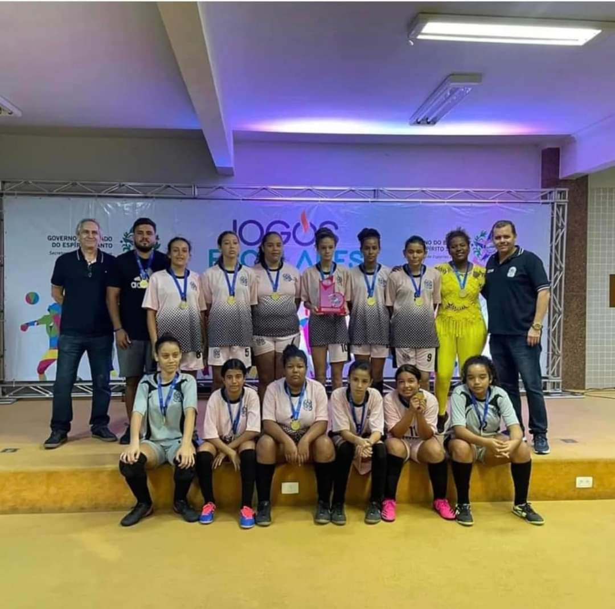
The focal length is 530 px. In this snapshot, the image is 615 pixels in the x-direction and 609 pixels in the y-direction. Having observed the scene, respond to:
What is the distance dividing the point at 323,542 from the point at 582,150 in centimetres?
444

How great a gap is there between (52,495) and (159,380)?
2.87ft

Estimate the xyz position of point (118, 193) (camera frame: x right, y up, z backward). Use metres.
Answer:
(-1.82, 1.06, -5.11)

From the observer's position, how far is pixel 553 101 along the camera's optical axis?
4164 millimetres

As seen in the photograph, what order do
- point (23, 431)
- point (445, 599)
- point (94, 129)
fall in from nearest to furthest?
point (445, 599)
point (23, 431)
point (94, 129)

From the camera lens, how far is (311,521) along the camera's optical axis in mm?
2811

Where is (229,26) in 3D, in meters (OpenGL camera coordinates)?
(-0.42, 1.50, -2.88)

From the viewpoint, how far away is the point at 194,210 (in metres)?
5.06

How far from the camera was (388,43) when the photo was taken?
3.12 meters

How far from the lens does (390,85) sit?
12.5 ft

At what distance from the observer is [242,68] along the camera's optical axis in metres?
3.46

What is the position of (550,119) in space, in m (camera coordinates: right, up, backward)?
(2.12, 1.61, -4.65)

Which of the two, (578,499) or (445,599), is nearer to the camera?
(445,599)

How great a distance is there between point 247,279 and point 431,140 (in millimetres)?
2974

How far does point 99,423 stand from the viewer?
11.7ft

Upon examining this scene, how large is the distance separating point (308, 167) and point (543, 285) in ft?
9.57

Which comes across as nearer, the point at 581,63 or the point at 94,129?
the point at 581,63

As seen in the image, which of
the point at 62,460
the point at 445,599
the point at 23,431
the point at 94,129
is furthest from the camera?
the point at 94,129

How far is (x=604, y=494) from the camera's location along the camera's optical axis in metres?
3.14

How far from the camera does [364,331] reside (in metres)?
3.42

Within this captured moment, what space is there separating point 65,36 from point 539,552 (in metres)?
3.67

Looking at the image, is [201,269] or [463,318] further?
[201,269]

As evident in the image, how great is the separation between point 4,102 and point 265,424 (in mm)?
3290
